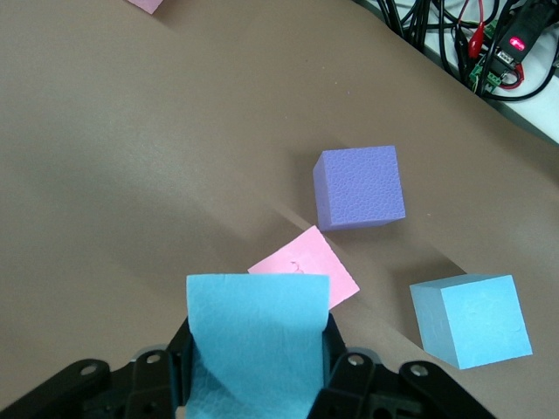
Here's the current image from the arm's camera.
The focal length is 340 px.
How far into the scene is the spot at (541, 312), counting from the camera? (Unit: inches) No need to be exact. Approximately 13 in.
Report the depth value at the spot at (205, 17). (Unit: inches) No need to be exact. Looks like 14 in.
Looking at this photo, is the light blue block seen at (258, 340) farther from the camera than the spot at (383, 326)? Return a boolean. False
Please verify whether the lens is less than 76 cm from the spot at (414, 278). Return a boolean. True
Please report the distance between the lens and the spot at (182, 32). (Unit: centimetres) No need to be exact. It's roughly 35 cm from the lens.
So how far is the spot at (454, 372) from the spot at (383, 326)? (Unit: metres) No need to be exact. About 0.08 m.
